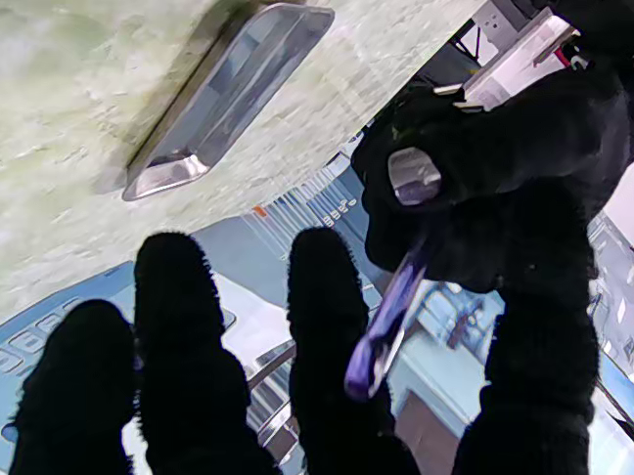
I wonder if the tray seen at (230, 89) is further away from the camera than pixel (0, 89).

Yes.

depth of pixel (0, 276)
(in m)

0.492

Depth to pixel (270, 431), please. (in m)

0.712

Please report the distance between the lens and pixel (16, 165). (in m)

0.362

